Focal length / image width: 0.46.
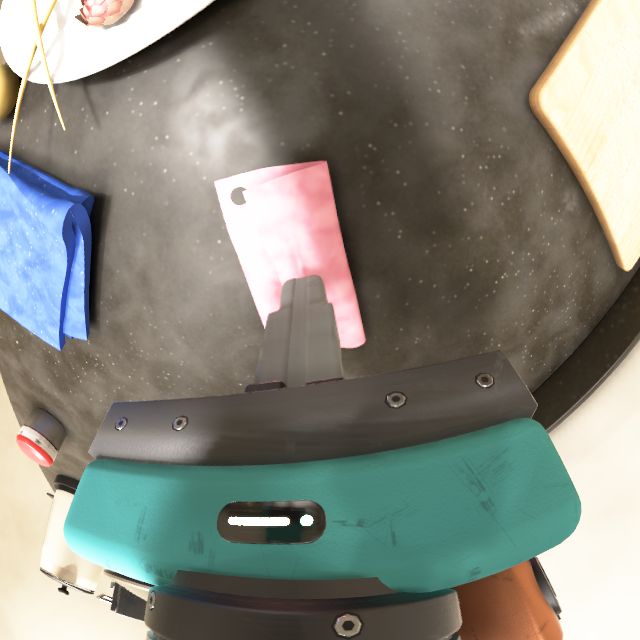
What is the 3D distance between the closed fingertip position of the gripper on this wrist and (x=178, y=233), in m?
0.087

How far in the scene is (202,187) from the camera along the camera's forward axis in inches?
5.70

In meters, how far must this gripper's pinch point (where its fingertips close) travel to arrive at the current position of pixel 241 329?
0.070

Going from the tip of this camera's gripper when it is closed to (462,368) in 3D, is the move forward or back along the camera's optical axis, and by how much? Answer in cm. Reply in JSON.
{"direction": "back", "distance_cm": 9.0}

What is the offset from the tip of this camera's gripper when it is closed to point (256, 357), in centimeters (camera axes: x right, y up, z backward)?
(-4.0, -4.1, -6.2)

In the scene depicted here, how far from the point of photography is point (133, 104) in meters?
0.111

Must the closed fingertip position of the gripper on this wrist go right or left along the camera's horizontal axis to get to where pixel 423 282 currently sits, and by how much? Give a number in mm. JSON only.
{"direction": "right", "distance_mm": 75}

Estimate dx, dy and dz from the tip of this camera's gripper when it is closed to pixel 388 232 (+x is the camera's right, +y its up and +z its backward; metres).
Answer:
(0.048, 0.038, -0.014)

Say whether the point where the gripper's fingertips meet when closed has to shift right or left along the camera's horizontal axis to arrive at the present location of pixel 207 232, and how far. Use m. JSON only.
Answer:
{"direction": "left", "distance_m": 0.059}

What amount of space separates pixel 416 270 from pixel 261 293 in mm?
100

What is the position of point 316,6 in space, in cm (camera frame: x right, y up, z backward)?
(-0.2, 16.1, -9.0)

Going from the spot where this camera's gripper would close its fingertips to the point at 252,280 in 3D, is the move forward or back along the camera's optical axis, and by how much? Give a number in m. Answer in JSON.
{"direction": "forward", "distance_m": 0.025}

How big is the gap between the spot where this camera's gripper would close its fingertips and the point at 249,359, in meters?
0.088

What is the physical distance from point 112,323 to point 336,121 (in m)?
0.209

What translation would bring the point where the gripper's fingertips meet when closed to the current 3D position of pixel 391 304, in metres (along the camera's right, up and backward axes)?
(0.055, -0.003, -0.042)

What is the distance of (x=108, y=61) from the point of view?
78 millimetres

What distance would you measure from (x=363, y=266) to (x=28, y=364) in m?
0.362

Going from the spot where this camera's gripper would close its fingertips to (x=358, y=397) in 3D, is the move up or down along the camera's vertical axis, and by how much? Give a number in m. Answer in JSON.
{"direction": "down", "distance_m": 0.030}

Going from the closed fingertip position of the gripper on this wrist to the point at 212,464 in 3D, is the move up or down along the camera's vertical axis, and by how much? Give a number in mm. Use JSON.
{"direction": "down", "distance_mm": 44}

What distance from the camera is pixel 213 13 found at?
0.287 feet
